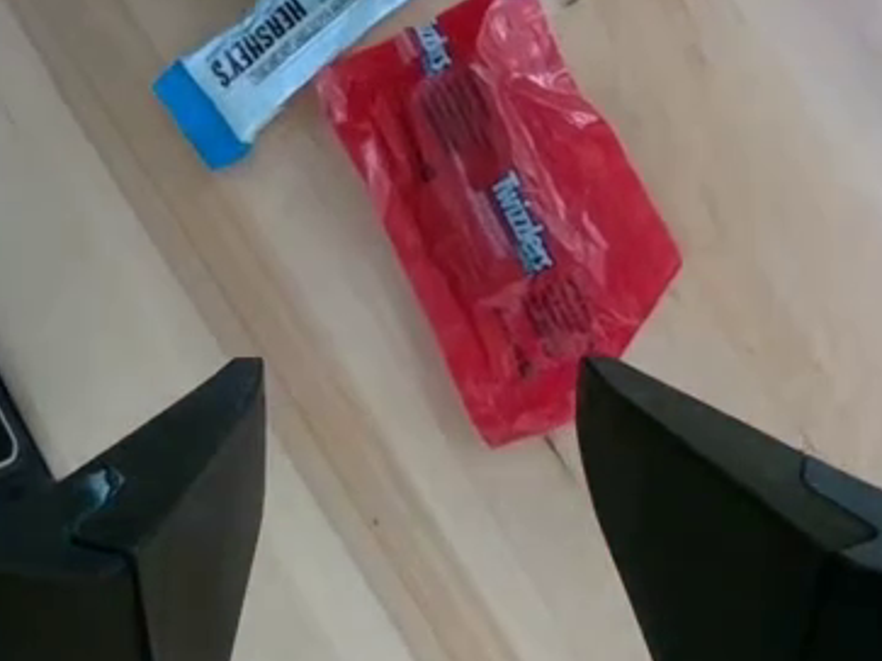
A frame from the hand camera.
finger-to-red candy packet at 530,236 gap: 10 cm
